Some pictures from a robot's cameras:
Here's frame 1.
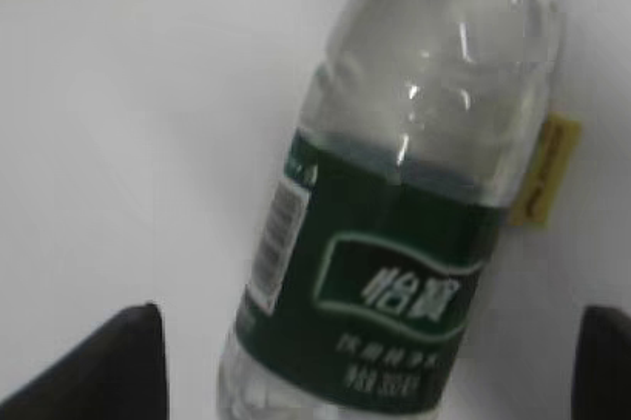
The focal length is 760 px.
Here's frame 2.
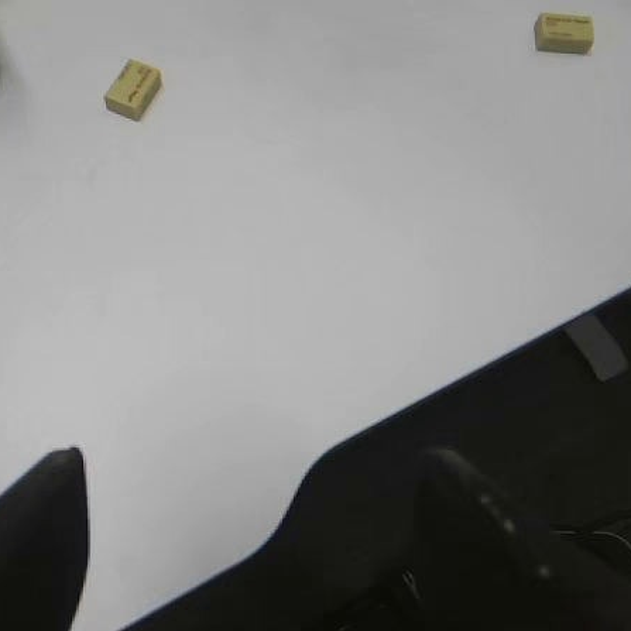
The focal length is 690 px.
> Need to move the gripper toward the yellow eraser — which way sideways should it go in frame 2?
left
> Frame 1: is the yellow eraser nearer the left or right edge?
right
